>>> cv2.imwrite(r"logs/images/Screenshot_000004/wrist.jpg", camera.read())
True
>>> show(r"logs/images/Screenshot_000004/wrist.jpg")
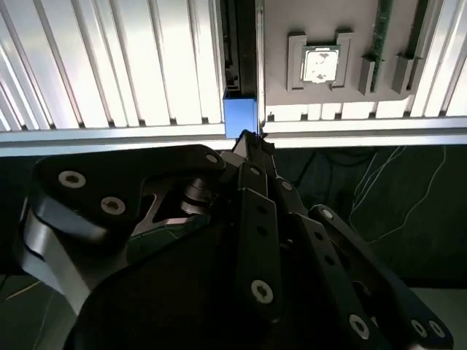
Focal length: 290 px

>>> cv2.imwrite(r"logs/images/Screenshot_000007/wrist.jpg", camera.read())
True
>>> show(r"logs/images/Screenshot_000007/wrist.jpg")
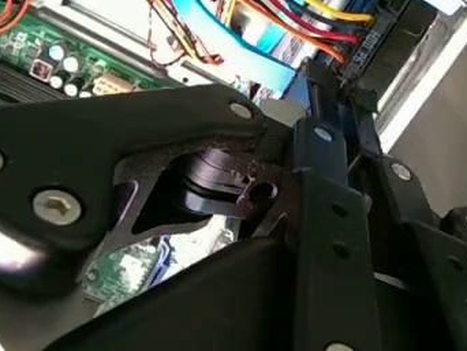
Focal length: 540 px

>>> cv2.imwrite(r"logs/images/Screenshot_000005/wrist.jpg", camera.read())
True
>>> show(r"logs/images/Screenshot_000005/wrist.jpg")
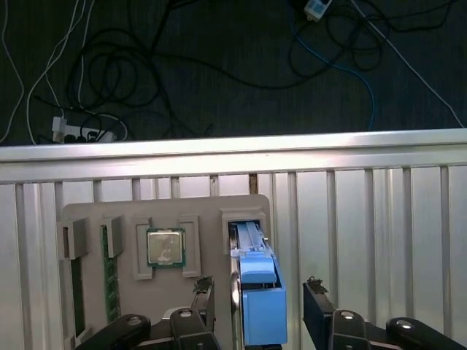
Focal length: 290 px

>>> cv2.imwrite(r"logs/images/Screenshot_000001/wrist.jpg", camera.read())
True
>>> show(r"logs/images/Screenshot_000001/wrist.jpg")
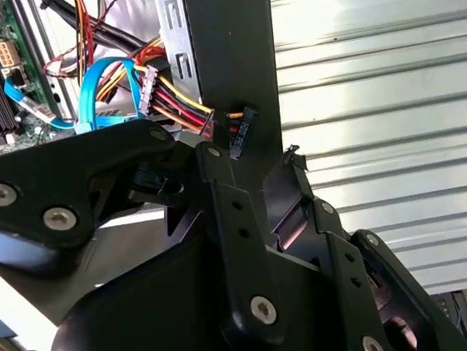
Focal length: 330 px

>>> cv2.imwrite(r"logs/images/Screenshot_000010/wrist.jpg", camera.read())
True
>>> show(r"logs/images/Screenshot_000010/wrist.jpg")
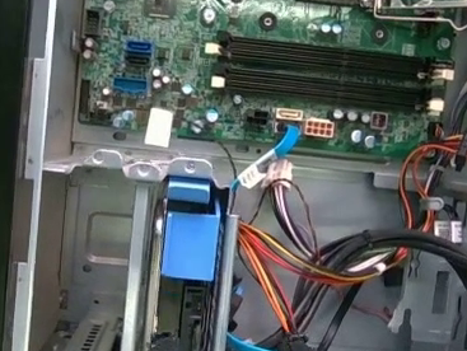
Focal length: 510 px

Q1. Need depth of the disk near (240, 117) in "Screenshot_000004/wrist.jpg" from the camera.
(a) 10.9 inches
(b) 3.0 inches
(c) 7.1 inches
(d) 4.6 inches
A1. c

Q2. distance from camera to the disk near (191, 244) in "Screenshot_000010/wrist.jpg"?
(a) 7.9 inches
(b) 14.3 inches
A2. a

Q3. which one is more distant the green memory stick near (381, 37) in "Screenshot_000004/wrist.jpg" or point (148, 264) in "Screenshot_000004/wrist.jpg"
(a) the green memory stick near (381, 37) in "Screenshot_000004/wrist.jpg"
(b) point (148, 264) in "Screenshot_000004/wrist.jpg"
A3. a

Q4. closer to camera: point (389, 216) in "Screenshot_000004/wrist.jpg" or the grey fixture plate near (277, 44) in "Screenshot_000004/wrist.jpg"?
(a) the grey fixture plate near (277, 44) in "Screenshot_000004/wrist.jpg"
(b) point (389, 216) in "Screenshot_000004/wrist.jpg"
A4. a

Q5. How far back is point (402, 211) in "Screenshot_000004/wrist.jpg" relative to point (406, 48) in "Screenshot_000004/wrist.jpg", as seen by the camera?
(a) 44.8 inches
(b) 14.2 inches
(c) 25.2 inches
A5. a

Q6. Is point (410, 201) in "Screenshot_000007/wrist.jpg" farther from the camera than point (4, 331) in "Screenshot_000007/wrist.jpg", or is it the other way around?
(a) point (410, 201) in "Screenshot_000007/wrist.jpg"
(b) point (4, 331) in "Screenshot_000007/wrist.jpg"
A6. a

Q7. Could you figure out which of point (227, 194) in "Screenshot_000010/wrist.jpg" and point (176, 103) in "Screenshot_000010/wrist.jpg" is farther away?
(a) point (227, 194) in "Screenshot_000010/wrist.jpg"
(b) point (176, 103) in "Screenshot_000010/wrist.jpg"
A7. b

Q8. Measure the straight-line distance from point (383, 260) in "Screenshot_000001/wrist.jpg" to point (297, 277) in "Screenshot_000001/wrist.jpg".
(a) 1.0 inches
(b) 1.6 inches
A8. b

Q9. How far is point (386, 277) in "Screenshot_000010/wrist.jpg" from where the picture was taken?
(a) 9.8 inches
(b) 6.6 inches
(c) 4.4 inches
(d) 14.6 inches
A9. d

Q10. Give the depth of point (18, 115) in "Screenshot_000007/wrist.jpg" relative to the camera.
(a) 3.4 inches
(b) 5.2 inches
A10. a

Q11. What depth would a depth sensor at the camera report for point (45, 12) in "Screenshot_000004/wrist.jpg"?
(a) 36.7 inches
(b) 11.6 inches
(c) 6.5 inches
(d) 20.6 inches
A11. b

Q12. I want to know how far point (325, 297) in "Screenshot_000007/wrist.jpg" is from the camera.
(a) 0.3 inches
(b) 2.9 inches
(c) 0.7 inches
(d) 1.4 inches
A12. b

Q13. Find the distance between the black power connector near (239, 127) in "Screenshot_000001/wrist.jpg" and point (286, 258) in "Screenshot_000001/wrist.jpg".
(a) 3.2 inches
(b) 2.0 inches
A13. a

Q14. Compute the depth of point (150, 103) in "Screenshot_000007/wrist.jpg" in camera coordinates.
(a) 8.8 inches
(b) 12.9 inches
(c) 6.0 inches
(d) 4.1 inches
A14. d

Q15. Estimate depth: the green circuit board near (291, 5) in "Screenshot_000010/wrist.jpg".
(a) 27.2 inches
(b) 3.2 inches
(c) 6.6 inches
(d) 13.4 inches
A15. d

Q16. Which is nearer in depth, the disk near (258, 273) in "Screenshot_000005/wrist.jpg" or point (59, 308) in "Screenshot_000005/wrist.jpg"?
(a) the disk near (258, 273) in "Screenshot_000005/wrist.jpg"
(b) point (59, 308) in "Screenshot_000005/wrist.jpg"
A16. a

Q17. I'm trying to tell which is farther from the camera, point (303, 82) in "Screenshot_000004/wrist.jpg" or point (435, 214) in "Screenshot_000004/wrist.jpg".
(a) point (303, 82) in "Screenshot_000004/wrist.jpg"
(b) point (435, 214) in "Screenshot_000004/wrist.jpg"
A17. b

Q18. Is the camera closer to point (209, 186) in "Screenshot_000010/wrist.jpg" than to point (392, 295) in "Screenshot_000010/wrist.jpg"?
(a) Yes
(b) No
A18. a

